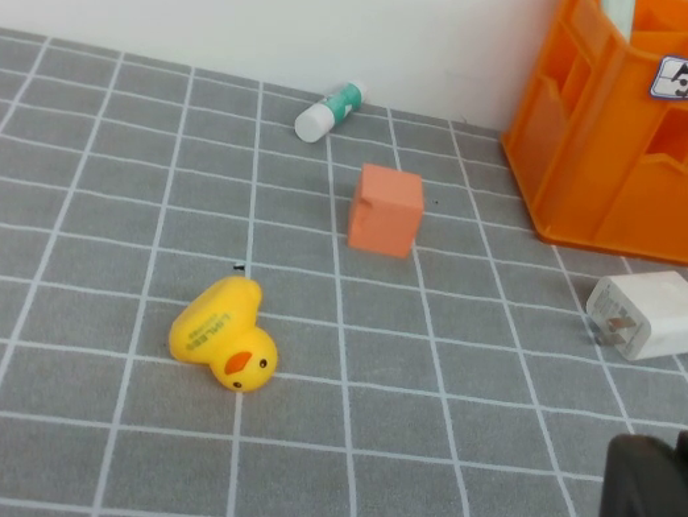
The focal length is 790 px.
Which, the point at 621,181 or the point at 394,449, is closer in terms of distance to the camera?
the point at 394,449

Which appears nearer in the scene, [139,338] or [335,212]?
[139,338]

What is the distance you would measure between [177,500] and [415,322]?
6.62 inches

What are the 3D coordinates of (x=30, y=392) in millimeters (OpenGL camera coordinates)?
(-129, -55, -330)

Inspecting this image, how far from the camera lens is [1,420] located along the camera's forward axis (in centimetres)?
31.6

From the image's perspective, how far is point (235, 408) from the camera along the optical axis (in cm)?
34.7

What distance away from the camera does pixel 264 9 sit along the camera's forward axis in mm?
577

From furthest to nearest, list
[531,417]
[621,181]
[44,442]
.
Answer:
[621,181] → [531,417] → [44,442]

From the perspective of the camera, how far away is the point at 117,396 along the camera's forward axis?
33.8 centimetres

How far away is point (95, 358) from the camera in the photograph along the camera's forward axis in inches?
13.88

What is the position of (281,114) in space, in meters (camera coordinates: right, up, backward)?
(-0.045, 0.103, -0.576)

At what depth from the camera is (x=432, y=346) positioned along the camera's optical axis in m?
0.41

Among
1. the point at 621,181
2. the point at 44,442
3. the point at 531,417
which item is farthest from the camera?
the point at 621,181

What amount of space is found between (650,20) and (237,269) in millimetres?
359

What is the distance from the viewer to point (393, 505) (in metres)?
0.33

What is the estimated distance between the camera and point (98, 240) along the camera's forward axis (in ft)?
1.37

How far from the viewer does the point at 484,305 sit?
45.0 centimetres

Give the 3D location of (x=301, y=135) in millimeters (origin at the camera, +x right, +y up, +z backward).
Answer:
(-29, 85, -551)

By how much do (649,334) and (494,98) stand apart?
0.27 m

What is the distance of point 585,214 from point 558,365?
0.407ft

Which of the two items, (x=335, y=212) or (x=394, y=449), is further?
(x=335, y=212)

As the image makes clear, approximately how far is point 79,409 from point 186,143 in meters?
0.23

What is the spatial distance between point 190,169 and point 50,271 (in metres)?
0.13
